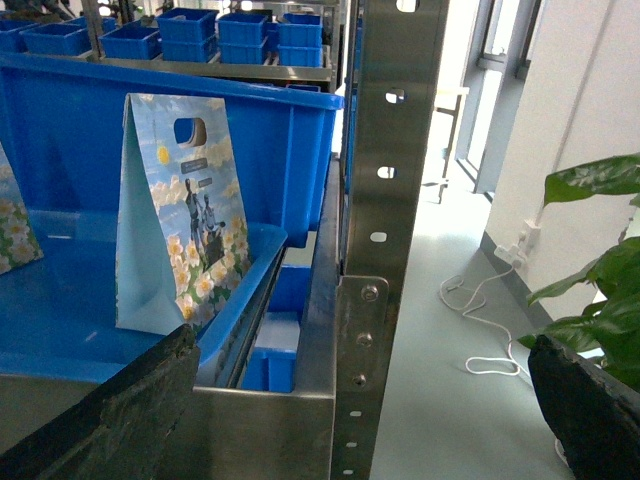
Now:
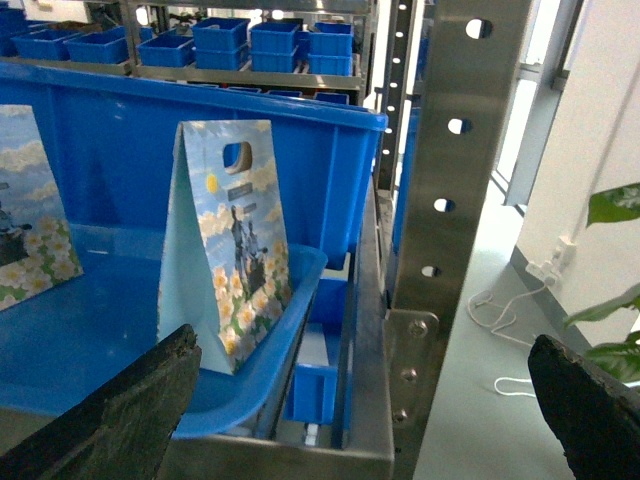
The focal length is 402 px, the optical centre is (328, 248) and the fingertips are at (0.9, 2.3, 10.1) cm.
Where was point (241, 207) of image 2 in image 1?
[196, 181]
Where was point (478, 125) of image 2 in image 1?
[413, 95]
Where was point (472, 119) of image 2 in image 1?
[407, 90]
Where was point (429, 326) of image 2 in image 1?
[380, 290]
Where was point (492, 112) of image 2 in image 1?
[425, 84]
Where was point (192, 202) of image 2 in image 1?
[143, 172]
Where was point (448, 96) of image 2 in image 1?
[384, 68]
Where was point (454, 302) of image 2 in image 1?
[403, 265]
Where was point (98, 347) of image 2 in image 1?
[61, 324]
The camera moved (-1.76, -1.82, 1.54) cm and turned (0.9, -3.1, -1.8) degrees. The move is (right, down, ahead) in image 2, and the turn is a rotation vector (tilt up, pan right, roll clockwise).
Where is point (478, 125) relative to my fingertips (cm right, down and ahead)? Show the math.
Match in image 1: (413, 95)
Lens distortion: small
Without the rotation = (413, 95) rotated by (-0.9, 3.1, 1.8) degrees = (440, 103)
Disparity in x = 440 - 478 = -38 px
Pixels from centre = 440 - 328 = 112 px
Depth = (focal length * move right - pixels from centre * move ahead) / disparity = (402 * (-1.76) - 112 * 1.54) / (-38) = (-707.52 - 172.48) / (-38) = -880 / (-38) = 23.2 cm
Right of the camera = (x - centre x) * depth / focal length = (478 - 328) * 23.2 / 402 = 8.7 cm
Down from the camera = (y - centre y) * depth / focal length = (125 - 248) * 23.2 / 402 = -7.1 cm
Offset = (right, down, depth) - fingertips = (8.7, -7.1, 23.2) - (0.9, 2.3, 10.1) = (7.8, -9.4, 13.1) cm
Would closing now pinch that exact spot? no
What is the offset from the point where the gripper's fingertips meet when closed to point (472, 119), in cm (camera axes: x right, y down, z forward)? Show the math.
Match in image 1: (407, 90)
Lens distortion: small
Without the rotation = (407, 90) rotated by (-0.9, 3.1, 1.8) degrees = (434, 98)
Disparity in x = 434 - 472 = -38 px
Pixels from centre = 434 - 328 = 106 px
Depth = (focal length * move right - pixels from centre * move ahead) / disparity = (402 * (-1.76) - 106 * 1.54) / (-38) = (-707.52 - 163.24) / (-38) = -870.76 / (-38) = 22.9 cm
Right of the camera = (x - centre x) * depth / focal length = (472 - 328) * 22.9 / 402 = 8.2 cm
Down from the camera = (y - centre y) * depth / focal length = (119 - 248) * 22.9 / 402 = -7.3 cm
Offset = (right, down, depth) - fingertips = (8.2, -7.3, 22.9) - (0.9, 2.3, 10.1) = (7.3, -9.6, 12.8) cm
Would closing now pinch that exact spot? no
